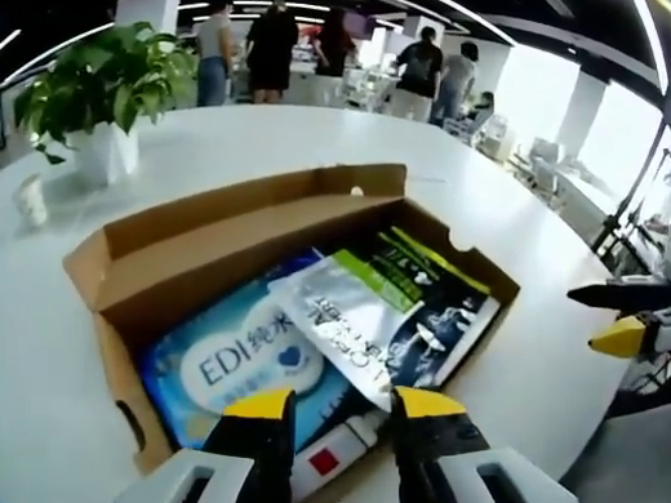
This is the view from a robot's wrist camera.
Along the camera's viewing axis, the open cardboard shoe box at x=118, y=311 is 12.8 cm out.
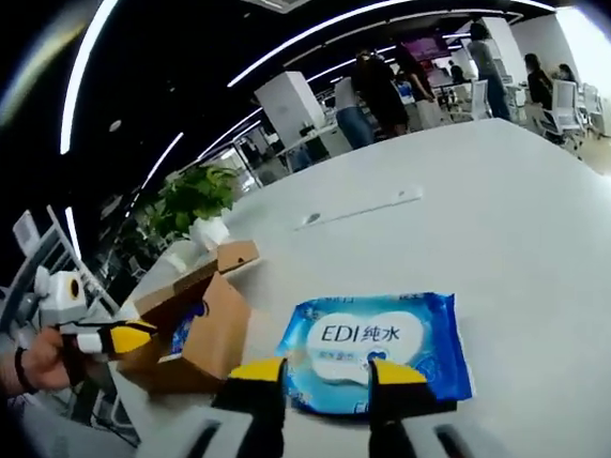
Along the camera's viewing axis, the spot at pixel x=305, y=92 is 512.5 cm out.
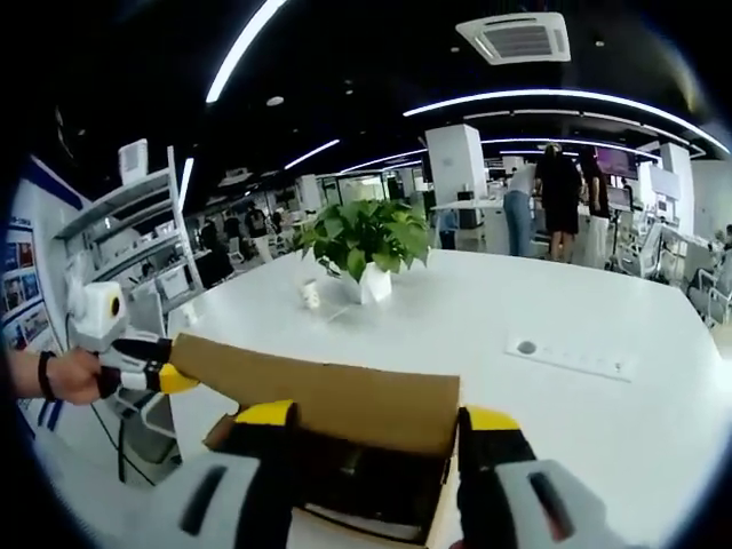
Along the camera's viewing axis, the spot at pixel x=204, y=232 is 437.6 cm out.
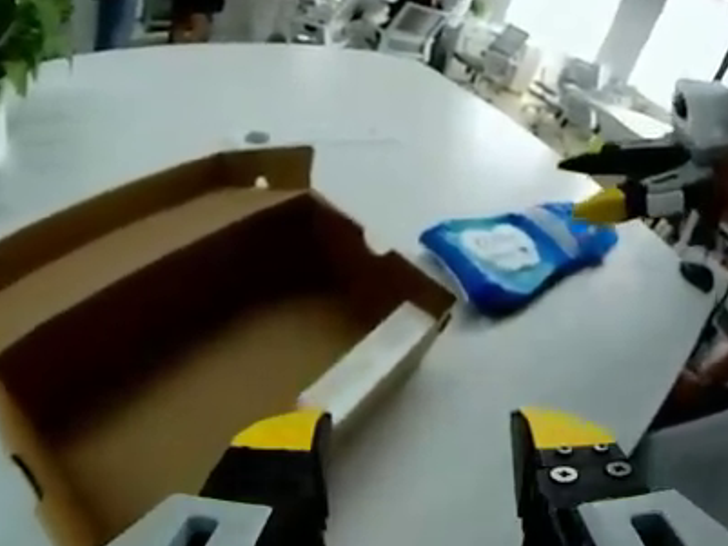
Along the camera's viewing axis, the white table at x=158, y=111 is 53.5 cm out.
